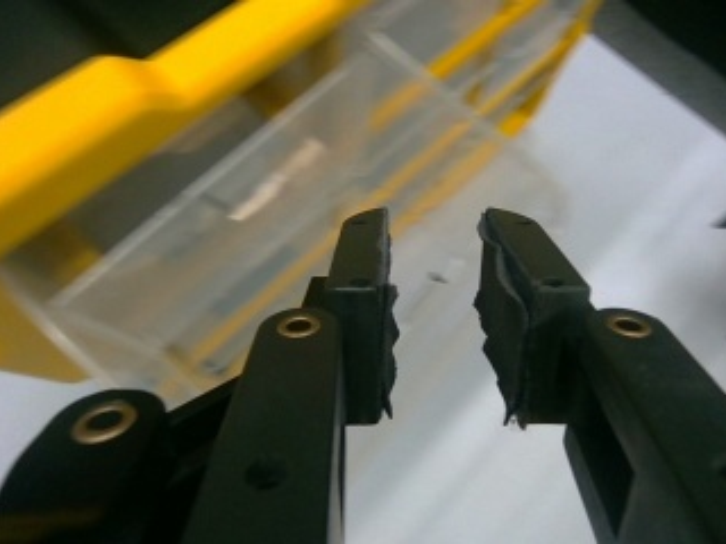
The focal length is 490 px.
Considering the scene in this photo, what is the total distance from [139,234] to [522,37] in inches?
10.16

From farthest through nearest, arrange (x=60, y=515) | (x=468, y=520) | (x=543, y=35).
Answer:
1. (x=468, y=520)
2. (x=543, y=35)
3. (x=60, y=515)

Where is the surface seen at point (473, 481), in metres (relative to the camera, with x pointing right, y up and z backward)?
(0.088, -0.166, -0.383)

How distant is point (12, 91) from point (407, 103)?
0.113 meters

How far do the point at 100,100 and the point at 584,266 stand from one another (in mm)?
423

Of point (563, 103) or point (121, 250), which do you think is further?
point (563, 103)

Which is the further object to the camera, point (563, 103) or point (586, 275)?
point (563, 103)

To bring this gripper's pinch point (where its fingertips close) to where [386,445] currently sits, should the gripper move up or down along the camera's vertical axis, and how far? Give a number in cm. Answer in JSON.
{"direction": "down", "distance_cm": 13.2}

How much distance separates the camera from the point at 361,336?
83 mm

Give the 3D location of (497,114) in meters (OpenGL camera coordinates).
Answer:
(0.108, 0.125, -0.382)

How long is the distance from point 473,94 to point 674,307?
291 millimetres

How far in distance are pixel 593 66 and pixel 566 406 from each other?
1.796 feet

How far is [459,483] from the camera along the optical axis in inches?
15.04

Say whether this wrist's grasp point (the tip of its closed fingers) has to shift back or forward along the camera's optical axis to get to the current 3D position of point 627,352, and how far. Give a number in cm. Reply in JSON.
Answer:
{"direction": "back", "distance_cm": 4.6}

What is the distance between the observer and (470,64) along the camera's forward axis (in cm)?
26.7

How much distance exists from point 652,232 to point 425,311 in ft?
0.797

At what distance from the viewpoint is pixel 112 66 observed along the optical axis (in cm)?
12.5

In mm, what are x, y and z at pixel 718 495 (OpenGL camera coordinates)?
(34, -21, -44)

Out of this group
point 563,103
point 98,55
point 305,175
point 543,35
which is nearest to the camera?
point 98,55

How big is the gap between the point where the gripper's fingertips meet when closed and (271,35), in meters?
0.089

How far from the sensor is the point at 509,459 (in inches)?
15.32

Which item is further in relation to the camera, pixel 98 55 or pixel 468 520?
pixel 468 520

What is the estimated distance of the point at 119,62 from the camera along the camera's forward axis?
0.126m

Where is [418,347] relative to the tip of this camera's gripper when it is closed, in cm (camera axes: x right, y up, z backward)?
(2.8, -5.8, -30.2)

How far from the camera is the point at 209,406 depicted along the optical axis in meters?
0.074

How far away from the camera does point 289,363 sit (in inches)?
2.69

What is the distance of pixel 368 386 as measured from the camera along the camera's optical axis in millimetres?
85
